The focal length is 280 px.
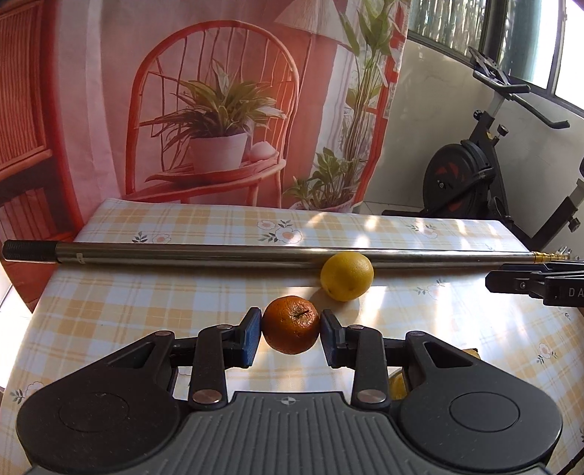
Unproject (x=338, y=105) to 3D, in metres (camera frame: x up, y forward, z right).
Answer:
(0.389, 0.749, 0.135)

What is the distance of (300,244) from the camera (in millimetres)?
390

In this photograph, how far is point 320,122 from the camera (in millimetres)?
747

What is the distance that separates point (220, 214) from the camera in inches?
16.78

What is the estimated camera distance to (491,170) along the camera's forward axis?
37.90 inches

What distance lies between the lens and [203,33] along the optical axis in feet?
1.278

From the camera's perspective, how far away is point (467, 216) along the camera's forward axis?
3.662 ft

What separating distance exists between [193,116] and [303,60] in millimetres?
300

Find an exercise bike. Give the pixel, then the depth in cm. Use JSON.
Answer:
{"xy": [466, 175], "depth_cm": 110.7}

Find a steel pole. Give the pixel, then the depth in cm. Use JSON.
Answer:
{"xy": [220, 253], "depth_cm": 31.4}

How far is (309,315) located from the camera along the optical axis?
5.53 inches

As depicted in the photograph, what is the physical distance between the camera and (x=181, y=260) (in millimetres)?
305

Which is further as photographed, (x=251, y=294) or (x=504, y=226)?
(x=504, y=226)

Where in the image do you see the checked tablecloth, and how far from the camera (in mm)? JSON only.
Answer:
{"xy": [108, 313], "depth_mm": 241}

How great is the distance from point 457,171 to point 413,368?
4.552ft

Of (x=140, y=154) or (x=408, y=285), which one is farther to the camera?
(x=140, y=154)

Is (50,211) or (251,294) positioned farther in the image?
(50,211)

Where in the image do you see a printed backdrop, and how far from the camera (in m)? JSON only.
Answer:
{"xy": [220, 108], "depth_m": 0.514}

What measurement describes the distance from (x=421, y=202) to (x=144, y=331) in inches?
67.13

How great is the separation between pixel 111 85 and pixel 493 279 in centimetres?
58.0

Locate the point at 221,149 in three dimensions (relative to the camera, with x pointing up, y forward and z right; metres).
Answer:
(0.190, 0.567, -0.151)

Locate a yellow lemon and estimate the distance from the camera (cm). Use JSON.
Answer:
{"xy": [347, 276], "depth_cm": 28.6}
